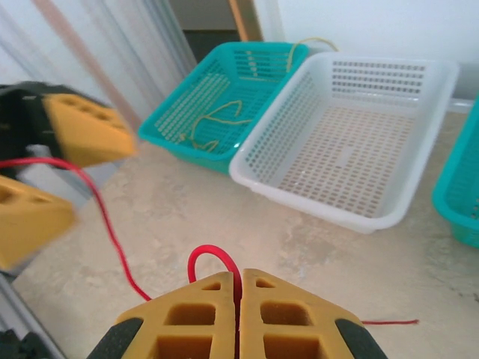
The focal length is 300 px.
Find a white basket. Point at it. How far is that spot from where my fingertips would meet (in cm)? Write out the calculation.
Where the fingertips would meet: pixel (239, 283), depth: about 9.4 cm
White basket: pixel (338, 149), depth: about 56.0 cm
Ahead = object depth - fingertip depth = 56.0 - 9.4 = 46.6 cm
Right of the fingertips: about 19.1 cm
Down from the fingertips: about -8.7 cm
Straight-line distance = sqrt(ahead^2 + right^2 + down^2) = sqrt(46.6^2 + 19.1^2 + (-8.7)^2) = 51.1 cm
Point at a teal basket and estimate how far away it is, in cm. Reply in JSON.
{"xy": [243, 75], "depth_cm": 78.3}
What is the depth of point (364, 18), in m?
0.597
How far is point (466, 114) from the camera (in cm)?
52.5
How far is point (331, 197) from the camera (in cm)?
50.4
